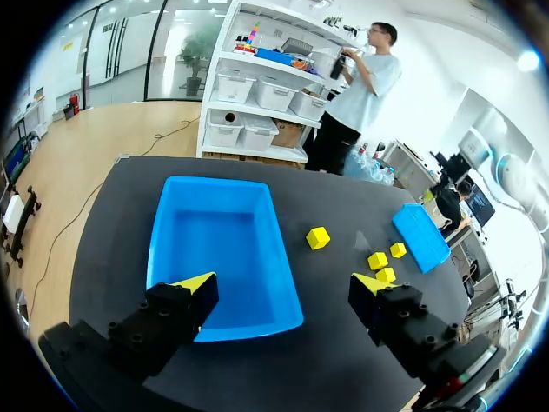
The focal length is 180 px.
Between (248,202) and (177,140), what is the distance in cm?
177.3

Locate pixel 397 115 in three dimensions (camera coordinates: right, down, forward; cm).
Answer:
(181.7, -137.8, 203.4)

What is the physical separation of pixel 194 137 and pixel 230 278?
190.6cm

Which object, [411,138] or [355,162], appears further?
[411,138]

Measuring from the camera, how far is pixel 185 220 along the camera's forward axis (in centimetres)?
28.7

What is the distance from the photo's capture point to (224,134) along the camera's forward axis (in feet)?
4.616

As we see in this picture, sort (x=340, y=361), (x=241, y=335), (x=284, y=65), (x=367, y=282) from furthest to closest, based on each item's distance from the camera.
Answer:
(x=284, y=65), (x=340, y=361), (x=241, y=335), (x=367, y=282)

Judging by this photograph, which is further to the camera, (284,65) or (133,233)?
(284,65)

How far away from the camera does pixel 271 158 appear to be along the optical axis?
1802 mm

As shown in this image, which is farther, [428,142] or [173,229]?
[428,142]

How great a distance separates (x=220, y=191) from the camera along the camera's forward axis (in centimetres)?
29.1

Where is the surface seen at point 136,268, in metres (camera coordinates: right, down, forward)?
(-0.207, 0.091, 0.204)

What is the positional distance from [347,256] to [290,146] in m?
1.615

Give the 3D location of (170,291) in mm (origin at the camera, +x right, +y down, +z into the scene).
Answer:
(-50, 40, 70)

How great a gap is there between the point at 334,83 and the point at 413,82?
6.082ft

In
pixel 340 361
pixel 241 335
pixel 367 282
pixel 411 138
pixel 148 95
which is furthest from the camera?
pixel 411 138

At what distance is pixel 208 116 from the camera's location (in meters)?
1.325

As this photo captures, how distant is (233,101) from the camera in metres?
1.232

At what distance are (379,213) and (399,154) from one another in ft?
9.274

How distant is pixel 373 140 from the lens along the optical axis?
229.8 cm

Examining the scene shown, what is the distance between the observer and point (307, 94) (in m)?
1.324

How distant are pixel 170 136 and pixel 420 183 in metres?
3.509

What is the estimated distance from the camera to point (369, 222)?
1.512 feet
